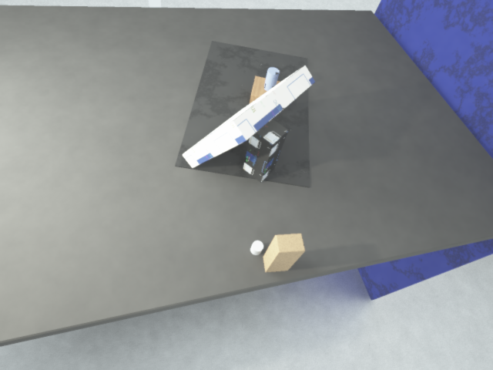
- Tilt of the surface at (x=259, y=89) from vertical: 90 degrees
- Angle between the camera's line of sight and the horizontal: 57 degrees
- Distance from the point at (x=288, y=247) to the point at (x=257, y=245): 8.3 centimeters
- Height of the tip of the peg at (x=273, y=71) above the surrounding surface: 4.2 centimeters
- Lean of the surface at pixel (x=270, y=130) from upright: 90 degrees
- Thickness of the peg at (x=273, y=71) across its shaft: 2.4 centimeters
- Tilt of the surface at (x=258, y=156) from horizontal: 90 degrees
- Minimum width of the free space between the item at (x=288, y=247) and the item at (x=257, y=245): 0.7 centimeters
